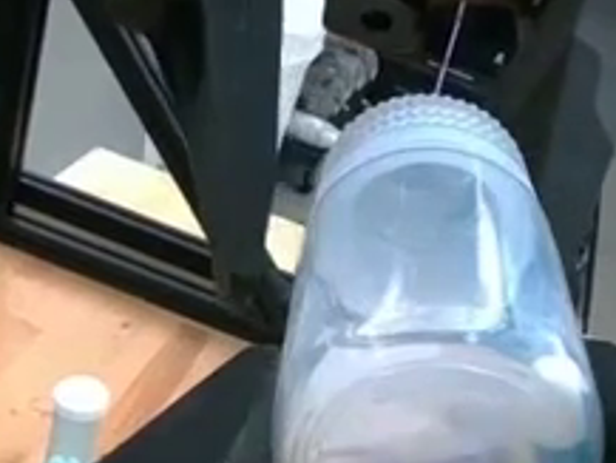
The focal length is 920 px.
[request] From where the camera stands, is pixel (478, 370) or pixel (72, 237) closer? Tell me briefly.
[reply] Looks like pixel (478, 370).
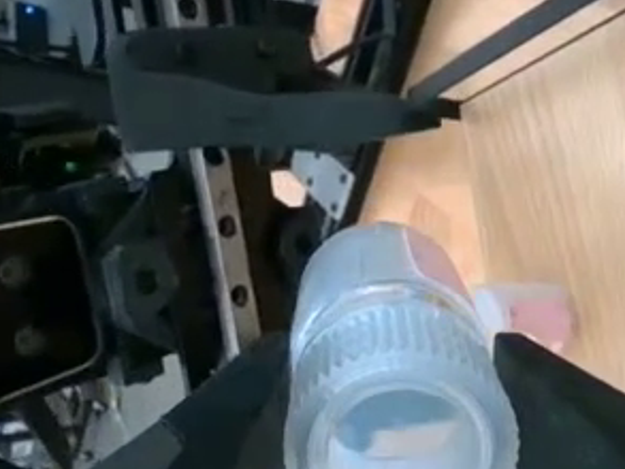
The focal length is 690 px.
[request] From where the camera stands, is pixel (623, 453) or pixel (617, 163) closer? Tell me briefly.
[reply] Looks like pixel (623, 453).
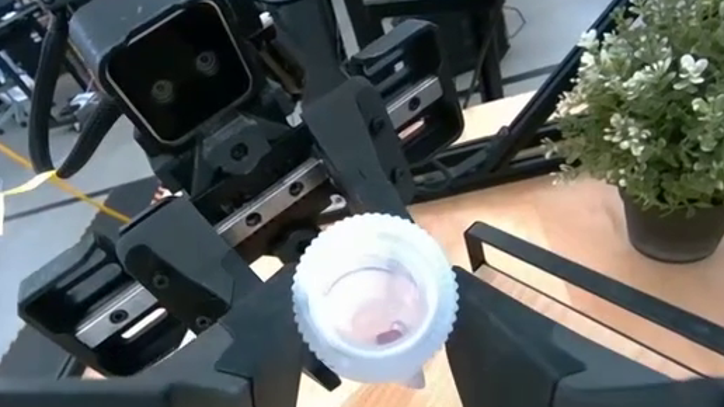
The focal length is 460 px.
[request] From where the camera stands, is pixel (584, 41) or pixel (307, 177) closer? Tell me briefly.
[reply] Looks like pixel (307, 177).
